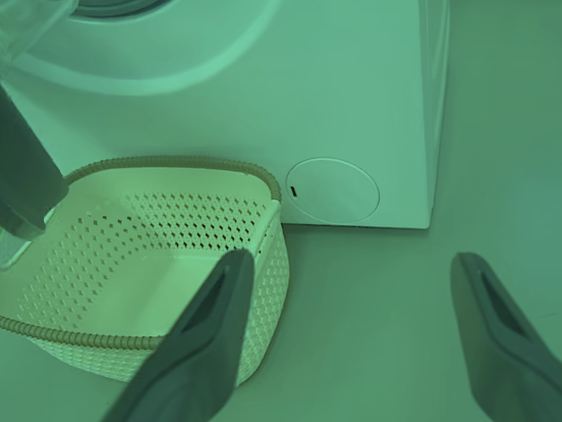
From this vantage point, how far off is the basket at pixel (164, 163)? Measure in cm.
I'd estimate 57.5 cm.
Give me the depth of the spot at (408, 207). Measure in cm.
Somewhere near 53.7 cm.
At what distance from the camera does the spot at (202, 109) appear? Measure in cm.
The depth is 51.1 cm.
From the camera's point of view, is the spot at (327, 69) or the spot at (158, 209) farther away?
The spot at (158, 209) is the more distant one.
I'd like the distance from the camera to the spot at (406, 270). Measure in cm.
The depth is 54.7 cm.
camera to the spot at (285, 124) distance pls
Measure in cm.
Looks like 49.5 cm.
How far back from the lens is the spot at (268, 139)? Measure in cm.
It's about 51.7 cm away.
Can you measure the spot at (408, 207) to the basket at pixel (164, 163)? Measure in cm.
Close to 27.5 cm.
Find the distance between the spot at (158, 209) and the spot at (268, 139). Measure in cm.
I'd say 18.2 cm.
